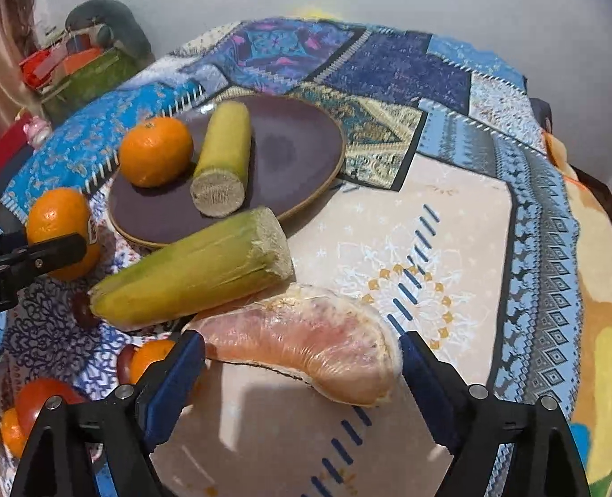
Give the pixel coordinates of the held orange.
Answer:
(60, 232)

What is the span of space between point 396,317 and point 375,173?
111 mm

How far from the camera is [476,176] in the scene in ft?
0.664

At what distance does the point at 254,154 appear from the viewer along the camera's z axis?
0.693 ft

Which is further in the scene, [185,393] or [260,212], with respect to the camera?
[260,212]

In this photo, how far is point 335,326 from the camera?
111mm

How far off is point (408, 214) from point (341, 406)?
0.402ft

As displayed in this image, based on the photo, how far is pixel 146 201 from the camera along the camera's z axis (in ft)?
0.614

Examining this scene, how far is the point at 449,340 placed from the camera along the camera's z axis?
5.07 inches

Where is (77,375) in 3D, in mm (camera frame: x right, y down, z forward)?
(-141, 76, 113)

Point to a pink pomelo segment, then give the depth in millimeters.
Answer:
[308, 348], 109 millimeters

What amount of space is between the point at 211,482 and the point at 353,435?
69 mm

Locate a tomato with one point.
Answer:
[33,394]

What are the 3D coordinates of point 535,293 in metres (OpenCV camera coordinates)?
(0.156, 0.028, 0.138)

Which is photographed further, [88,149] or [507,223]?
[88,149]

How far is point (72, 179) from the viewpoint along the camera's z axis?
208 millimetres

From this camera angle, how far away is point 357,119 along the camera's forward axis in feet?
0.864

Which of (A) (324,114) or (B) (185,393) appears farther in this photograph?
(A) (324,114)

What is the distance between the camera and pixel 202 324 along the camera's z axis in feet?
0.410

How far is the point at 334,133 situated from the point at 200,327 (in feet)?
0.539
